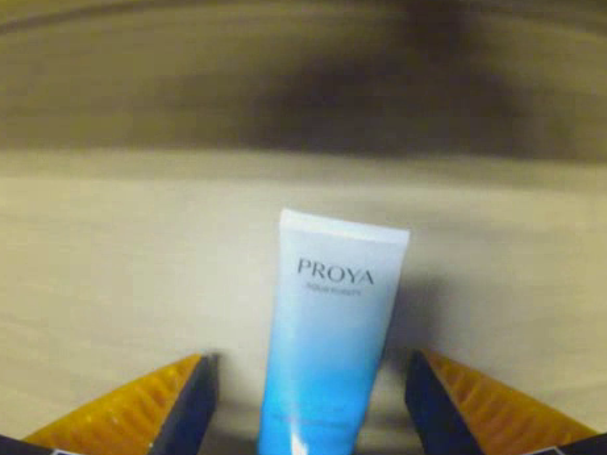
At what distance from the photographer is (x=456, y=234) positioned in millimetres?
151

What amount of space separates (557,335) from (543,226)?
0.051 metres

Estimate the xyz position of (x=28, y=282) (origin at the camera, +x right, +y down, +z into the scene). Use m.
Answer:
(-0.121, 0.030, 0.156)

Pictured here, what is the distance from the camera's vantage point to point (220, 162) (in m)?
0.160

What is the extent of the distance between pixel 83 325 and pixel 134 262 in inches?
1.55

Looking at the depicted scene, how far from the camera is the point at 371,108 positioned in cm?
15.9

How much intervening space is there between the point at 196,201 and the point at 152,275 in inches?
1.46

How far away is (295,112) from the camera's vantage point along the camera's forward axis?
161mm

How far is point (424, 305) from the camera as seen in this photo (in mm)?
148

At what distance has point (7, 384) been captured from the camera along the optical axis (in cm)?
14.9

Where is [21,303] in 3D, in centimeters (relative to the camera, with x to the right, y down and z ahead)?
(-12.4, 4.1, 15.5)

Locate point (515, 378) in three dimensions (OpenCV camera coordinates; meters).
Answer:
(0.081, 0.069, 0.140)

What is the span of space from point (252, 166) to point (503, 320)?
0.117 meters

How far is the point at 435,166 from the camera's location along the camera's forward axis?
15.5 centimetres

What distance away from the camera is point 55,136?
167 mm

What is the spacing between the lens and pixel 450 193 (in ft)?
0.501

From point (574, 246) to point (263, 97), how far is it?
14.4cm

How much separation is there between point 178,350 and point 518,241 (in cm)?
13.8
